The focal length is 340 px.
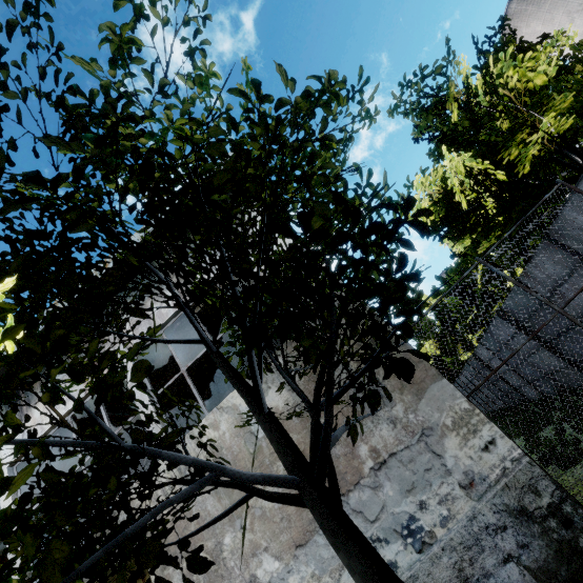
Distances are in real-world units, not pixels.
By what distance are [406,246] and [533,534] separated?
4926mm

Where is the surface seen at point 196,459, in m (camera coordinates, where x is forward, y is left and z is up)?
(2.97, 0.82, -1.43)

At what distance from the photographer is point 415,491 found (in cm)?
552

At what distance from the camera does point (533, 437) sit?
11.5 meters

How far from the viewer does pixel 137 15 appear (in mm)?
2792

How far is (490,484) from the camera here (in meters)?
5.23

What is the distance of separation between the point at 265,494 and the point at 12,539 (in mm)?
2153

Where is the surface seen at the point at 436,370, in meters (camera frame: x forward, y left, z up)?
(6.00, -2.54, -1.38)

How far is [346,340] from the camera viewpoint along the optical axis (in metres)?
4.55

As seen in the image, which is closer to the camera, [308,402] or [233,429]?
[308,402]

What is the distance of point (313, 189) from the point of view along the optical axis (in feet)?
11.0

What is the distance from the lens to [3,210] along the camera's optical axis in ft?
6.95

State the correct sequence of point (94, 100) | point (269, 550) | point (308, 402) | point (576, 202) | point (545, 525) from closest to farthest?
point (94, 100) → point (308, 402) → point (545, 525) → point (269, 550) → point (576, 202)

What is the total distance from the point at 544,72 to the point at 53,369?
1341cm

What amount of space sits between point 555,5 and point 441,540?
290 ft

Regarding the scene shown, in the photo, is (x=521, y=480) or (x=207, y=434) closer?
(x=521, y=480)

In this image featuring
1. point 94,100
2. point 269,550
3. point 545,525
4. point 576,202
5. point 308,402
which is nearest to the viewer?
point 94,100

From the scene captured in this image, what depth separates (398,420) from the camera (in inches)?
234

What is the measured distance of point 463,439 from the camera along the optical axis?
18.1ft

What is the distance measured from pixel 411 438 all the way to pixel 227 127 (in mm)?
5490

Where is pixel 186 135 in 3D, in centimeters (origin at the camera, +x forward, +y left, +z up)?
(305, 97, 146)

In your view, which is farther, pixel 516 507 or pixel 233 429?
pixel 233 429

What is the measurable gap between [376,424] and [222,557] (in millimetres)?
3576
